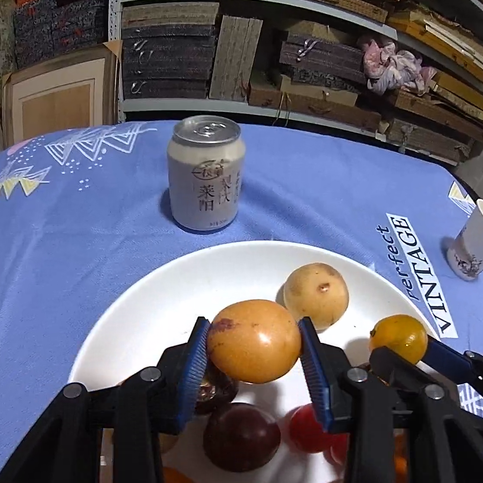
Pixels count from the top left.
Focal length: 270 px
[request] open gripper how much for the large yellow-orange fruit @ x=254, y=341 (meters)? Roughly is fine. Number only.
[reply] 0.04
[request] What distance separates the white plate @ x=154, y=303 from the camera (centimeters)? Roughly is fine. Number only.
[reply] 16
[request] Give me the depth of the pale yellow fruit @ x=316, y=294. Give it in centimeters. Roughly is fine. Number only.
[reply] 16
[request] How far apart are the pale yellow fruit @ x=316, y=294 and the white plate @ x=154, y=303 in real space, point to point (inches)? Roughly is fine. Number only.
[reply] 4
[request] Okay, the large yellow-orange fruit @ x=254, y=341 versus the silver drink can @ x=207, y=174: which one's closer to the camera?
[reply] large yellow-orange fruit
